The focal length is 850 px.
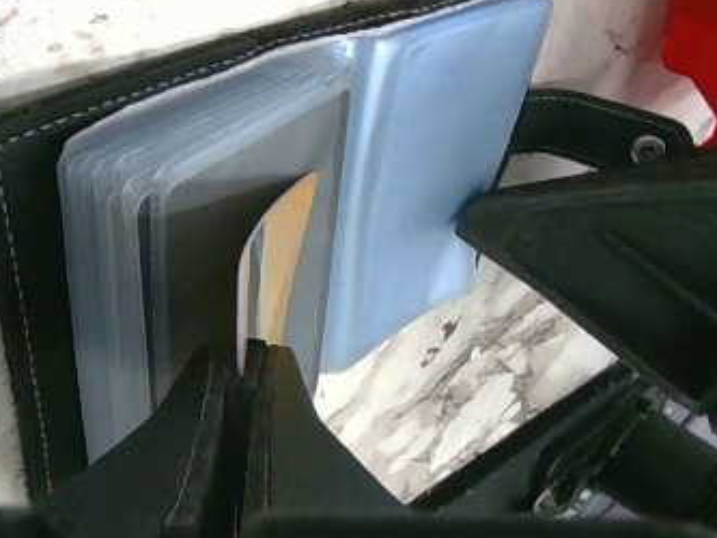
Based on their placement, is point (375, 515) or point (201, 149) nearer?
point (375, 515)

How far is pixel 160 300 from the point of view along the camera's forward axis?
141 millimetres

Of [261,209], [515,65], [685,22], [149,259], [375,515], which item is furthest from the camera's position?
[685,22]

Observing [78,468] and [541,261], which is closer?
[78,468]

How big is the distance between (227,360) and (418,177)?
97 millimetres

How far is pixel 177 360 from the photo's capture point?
151mm

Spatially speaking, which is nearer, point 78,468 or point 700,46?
point 78,468

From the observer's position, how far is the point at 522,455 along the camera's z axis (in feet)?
1.384

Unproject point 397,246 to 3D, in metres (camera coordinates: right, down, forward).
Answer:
(0.010, -0.006, 0.222)

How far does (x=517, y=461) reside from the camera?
0.423 metres

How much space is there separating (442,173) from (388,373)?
0.270ft

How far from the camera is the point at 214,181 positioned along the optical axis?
0.463ft

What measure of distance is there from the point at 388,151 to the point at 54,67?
0.283 feet

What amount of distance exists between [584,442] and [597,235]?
294mm

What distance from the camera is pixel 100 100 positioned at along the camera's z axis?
0.437 ft

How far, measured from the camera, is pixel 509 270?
0.794 feet

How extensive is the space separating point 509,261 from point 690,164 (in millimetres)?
53

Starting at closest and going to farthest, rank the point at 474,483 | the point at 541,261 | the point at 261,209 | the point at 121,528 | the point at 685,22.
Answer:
the point at 121,528 < the point at 261,209 < the point at 541,261 < the point at 685,22 < the point at 474,483

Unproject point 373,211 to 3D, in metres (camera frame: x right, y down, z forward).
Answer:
(0.003, -0.014, 0.204)

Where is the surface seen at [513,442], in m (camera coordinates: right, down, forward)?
(0.074, 0.084, 0.418)

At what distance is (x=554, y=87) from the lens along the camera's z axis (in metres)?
0.267

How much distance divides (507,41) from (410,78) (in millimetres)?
35

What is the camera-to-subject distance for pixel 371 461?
0.997ft
